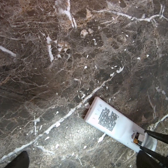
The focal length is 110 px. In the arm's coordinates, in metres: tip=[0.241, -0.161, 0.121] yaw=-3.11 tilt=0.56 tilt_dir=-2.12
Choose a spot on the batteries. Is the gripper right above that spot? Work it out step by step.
Batteries: at (137, 141)
Spot straight below the gripper: (60, 124)
Error right in the image ≈ 0.161 m
Error up in the image ≈ -0.044 m
Image right, in the arm's axes = (cos(yaw), sin(yaw)) = (cos(-3.11), sin(-3.11)) = (-1.000, -0.032)
Image up, in the arm's axes = (-sin(yaw), cos(yaw)) = (0.032, -1.000)
Move = error right × image right + error up × image up = 0.161 × (-1.000, -0.032) + (-0.044) × (0.032, -1.000) = (-0.162, 0.039) m
New position = tip + move = (0.241, -0.161) + (-0.162, 0.039) = (0.079, -0.122) m
Length of the move = √((-0.162)² + 0.039²) = 0.167 m
Lined up (within 0.02 m)? 0.167 ≥ 0.02, so no
